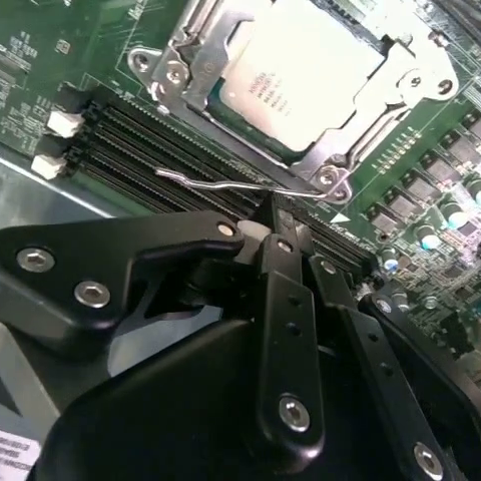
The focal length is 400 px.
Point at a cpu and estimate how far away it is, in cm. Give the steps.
Pixel: (308, 68)
Edges: (255, 126), (335, 20)
Apparent span = sqrt((335 - 255)**2 + (126 - 20)**2) = 133 px
Physical span ~ 4.4 cm
Distance = focal length * physical span / apparent span = 400 * 4.4 / 133 = 13.2 cm
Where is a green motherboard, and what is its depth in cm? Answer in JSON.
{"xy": [26, 60], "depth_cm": 14.5}
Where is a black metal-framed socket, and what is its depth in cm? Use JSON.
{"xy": [361, 131], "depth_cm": 15.0}
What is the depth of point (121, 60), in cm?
14.4
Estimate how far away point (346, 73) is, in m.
0.137
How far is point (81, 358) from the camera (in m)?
0.072
